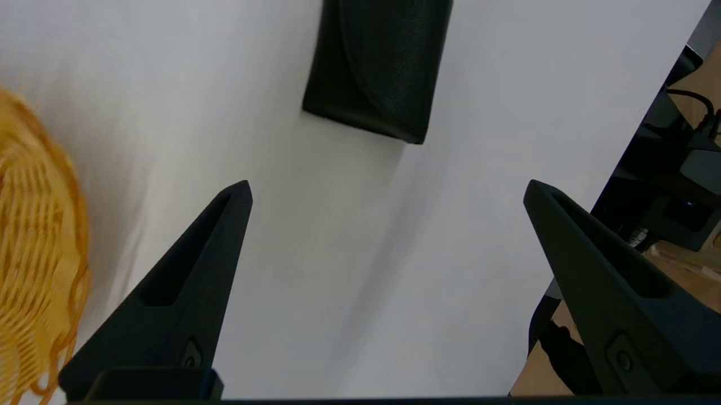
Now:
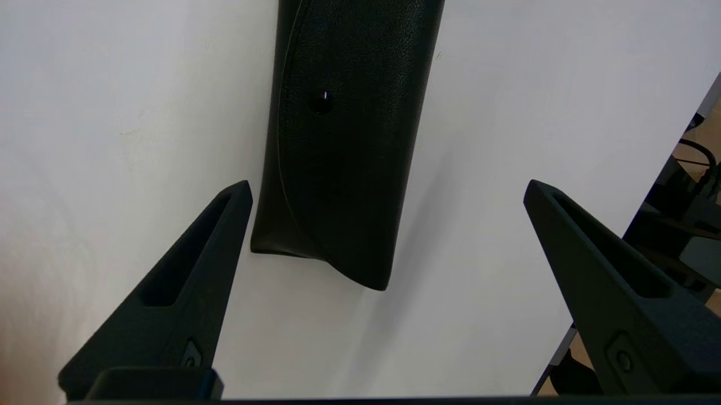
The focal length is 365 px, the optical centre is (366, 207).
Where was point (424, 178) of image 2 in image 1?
[455, 61]
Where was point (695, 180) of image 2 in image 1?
[693, 125]
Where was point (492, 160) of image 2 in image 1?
[514, 49]
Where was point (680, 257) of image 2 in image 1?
[681, 170]
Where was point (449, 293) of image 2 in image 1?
[472, 180]
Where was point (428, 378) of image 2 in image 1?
[450, 267]
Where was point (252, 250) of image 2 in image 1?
[304, 109]
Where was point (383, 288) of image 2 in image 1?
[420, 142]
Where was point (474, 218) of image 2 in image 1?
[496, 106]
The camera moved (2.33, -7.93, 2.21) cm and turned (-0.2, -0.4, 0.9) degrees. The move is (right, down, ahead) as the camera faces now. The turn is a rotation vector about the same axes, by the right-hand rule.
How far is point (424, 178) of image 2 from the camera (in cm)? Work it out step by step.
In image 1: (455, 61)
Lens distortion: small
Without the rotation = (455, 61) rotated by (0.2, 0.4, -0.9) degrees = (456, 58)
Shift in y = 58 - 178 = -120 px
Pixels from centre = 58 - 207 = -149 px
Depth = (focal length · move down - pixels from centre · move ahead) / shift = (365 · (-7.93) - (-149) · 2.21) / (-120) = (-2894.45 - (-329.29)) / (-120) = -2565.16 / (-120) = 21.4 cm
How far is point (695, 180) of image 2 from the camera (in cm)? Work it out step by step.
In image 1: (693, 125)
Lens distortion: small
Without the rotation = (693, 125) rotated by (0.2, 0.4, -0.9) degrees = (697, 118)
Shift in y = 118 - 180 = -62 px
Pixels from centre = 118 - 207 = -89 px
Depth = (focal length · move down - pixels from centre · move ahead) / shift = (365 · (-7.93) - (-89) · 2.21) / (-62) = (-2894.45 - (-196.69)) / (-62) = -2697.76 / (-62) = 43.5 cm
